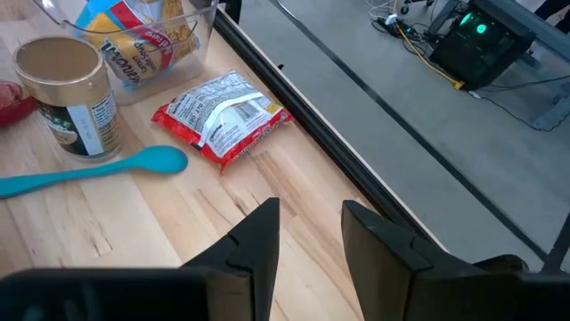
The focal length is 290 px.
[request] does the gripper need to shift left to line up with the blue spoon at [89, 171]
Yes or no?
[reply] Yes
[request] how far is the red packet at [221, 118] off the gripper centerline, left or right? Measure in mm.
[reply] 83 mm to the left
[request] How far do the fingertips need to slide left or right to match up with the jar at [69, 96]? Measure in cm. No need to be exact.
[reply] 18 cm to the left
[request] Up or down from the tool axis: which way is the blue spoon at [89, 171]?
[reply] Down
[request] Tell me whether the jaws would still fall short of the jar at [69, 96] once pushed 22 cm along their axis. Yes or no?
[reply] No
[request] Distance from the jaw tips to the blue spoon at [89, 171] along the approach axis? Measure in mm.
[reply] 174 mm
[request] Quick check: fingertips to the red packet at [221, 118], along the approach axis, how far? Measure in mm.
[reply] 229 mm
